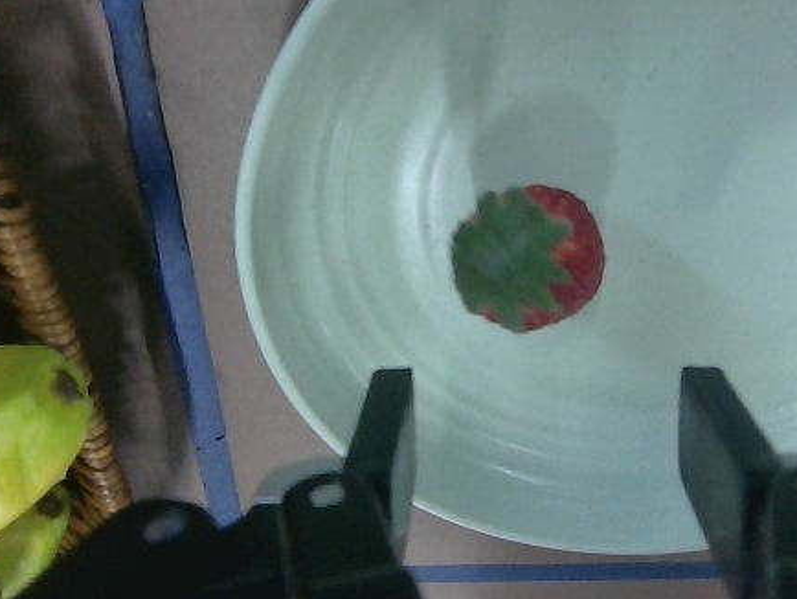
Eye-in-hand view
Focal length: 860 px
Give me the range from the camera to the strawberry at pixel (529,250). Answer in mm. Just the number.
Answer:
193
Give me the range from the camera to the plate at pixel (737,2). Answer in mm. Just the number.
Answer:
170
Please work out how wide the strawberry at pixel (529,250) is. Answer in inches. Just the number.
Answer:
1.4
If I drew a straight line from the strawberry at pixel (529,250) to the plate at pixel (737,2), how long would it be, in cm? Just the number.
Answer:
6.8
